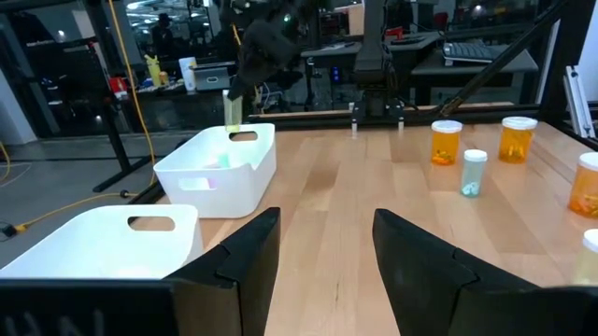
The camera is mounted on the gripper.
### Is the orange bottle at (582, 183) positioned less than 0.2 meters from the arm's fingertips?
Nope.

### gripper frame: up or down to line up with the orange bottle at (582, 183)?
Down.

